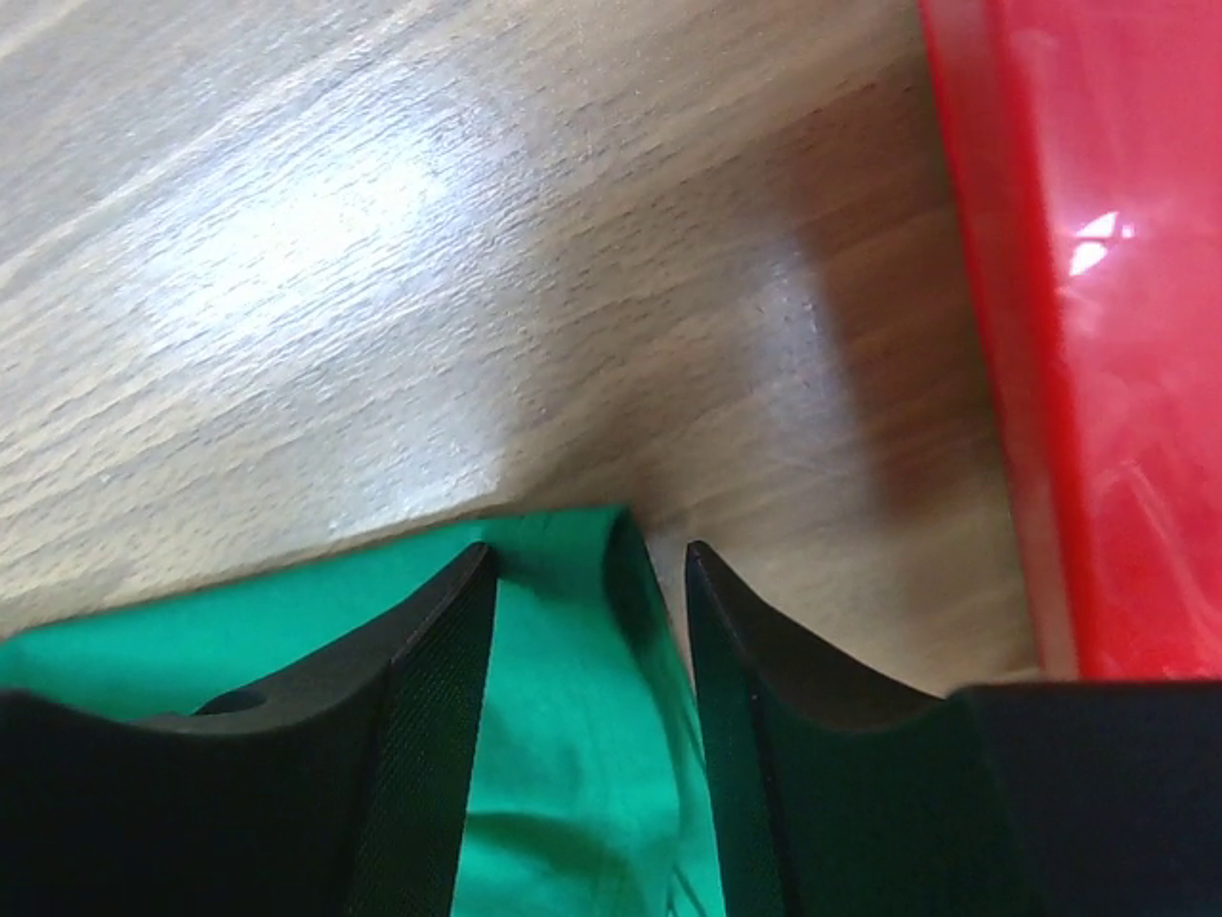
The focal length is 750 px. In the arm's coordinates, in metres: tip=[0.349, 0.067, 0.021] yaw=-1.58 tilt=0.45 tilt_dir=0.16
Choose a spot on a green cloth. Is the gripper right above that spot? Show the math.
Green cloth: pixel (592, 820)
Where the gripper would land: (587, 552)
Gap right in the image ≈ 0.000 m
Gap up in the image ≈ -0.075 m
Image right, in the arm's axes = (cos(yaw), sin(yaw)) = (cos(-1.58), sin(-1.58)) = (-0.009, -1.000)
Image up, in the arm's axes = (-sin(yaw), cos(yaw)) = (1.000, -0.009)
Move = gap right · image right + gap up · image up = 0.000 · (-0.009, -1.000) + (-0.075) · (1.000, -0.009) = (-0.075, 0.001) m
Goal = tip + move = (0.349, 0.067) + (-0.075, 0.001) = (0.274, 0.068) m
Distance to move = √((-0.075)² + 0.001²) = 0.075 m
Lined up (within 0.02 m)? 0.075 ≥ 0.02, so no
